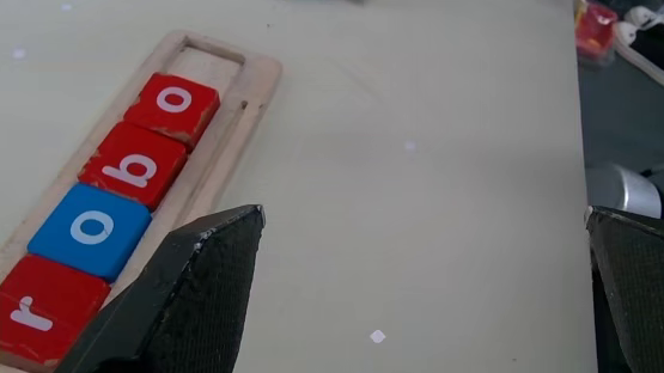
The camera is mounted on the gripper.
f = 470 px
what depth is the red block located at [136, 163] at
In cm, please.
19.3 centimeters
Determine whether the red block located at [136, 163] is narrower than 5 centimeters.
yes
The wooden tray located at [243, 78] and the red block located at [136, 163]: distance, in cm?
6.6 centimeters
